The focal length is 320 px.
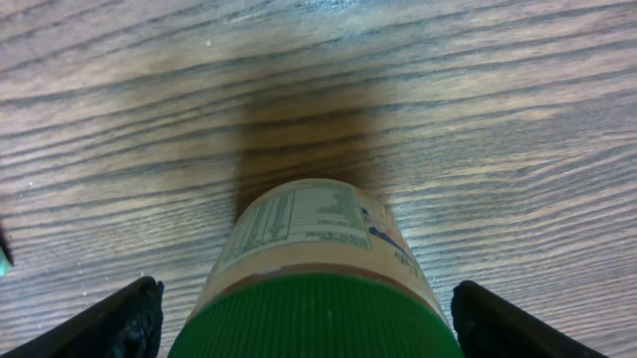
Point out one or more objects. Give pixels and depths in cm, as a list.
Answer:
- printed label (298,219): 8.6 cm
- green ribbed lid (318,318): 5.6 cm

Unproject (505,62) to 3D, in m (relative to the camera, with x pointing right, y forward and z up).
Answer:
(0.065, 0.110, 0.040)

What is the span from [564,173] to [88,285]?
0.199 metres

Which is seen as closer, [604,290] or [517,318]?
[517,318]

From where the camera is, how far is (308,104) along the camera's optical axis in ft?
0.373

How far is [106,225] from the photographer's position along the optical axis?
0.418 feet

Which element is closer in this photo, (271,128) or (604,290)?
(271,128)

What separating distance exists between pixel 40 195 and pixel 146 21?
79mm

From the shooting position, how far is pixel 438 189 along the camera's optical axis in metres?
0.124

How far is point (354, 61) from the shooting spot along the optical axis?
10.9cm

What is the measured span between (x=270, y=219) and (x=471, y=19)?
3.61 inches

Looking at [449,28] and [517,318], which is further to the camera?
[449,28]

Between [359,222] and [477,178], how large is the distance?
6.2cm

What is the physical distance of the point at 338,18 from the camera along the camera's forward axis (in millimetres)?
105

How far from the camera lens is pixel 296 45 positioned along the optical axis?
0.108 metres

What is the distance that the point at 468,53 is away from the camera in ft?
0.357

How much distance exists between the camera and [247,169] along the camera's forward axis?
0.397ft

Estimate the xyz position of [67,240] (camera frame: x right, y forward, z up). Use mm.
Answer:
(-101, 129, -26)
